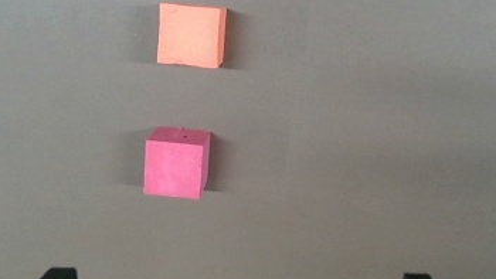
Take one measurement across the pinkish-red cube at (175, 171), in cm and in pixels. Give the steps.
Real size ≈ 7.7 cm
Opposite edges: (173, 198), (180, 127)
Size in the image = √((180 − 173)² + (198 − 127)²) = 71 px
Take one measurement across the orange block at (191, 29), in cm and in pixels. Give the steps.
Real size ≈ 6.0 cm
Opposite edges: (189, 65), (194, 5)
Size in the image = √((194 − 189)² + (65 − 5)²) = 60 px
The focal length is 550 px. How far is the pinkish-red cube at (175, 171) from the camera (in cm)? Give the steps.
Distance from the camera = focal length × real size / size in the image = 550 × 7.7 / 71 = 59.6 cm
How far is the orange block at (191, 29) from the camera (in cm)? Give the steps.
Distance from the camera = focal length × real size / size in the image = 550 × 6.0 / 60 = 55.0 cm
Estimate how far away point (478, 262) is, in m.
0.647
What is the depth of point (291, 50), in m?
0.606
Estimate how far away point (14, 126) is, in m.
0.622
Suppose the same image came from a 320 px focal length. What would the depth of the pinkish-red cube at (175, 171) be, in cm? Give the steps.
Distance from the camera = focal length × real size / size in the image = 320 × 7.7 / 71 = 34.7 cm
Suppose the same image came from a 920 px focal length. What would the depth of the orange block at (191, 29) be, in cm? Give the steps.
Distance from the camera = focal length × real size / size in the image = 920 × 6.0 / 60 = 92.0 cm
